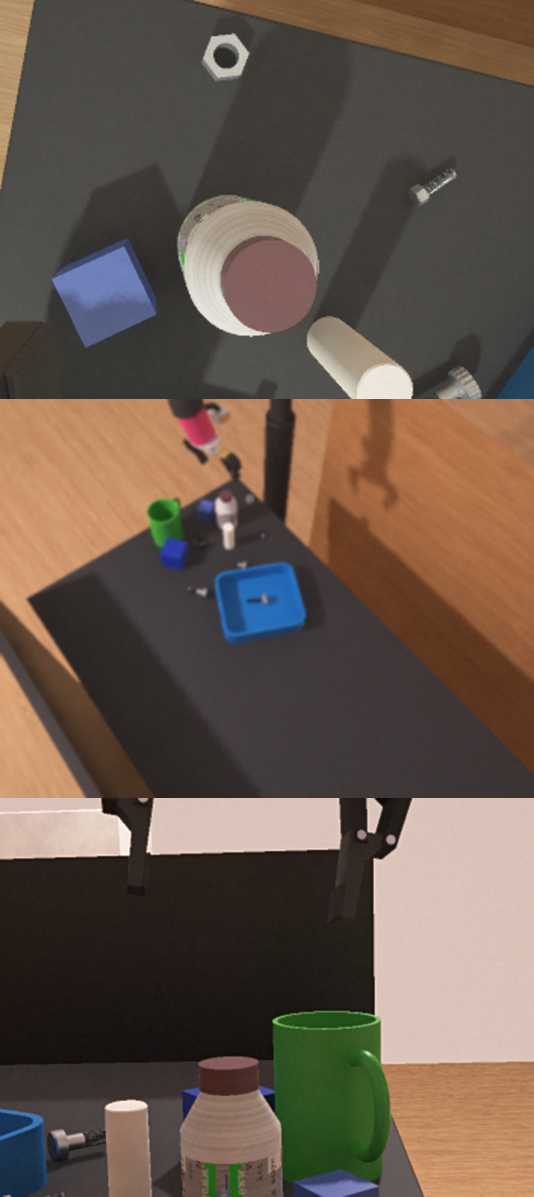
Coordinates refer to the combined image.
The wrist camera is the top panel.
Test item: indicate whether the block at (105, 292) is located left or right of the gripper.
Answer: Left.
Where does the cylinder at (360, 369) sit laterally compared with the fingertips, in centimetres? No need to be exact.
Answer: 3 cm to the right.
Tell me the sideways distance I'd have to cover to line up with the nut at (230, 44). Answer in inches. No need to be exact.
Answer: 1 in to the left.
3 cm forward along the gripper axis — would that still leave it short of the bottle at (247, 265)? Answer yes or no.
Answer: Yes.
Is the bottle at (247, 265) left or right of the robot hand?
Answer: Left.
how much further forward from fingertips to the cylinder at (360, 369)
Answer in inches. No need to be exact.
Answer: Approximately 4 in.
